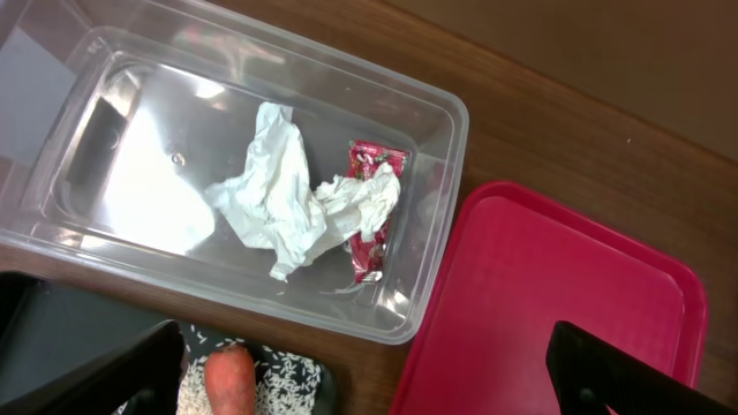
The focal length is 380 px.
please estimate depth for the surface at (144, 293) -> 31.2 centimeters.
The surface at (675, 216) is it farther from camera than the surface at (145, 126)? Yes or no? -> Yes.
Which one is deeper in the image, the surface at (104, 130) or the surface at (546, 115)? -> The surface at (546, 115).
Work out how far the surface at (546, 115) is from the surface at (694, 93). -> 14.6 centimeters.
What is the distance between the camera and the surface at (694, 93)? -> 38.6 centimeters.
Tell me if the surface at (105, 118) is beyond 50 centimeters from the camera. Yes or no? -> No.
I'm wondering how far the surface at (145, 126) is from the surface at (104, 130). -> 3.3 centimeters.
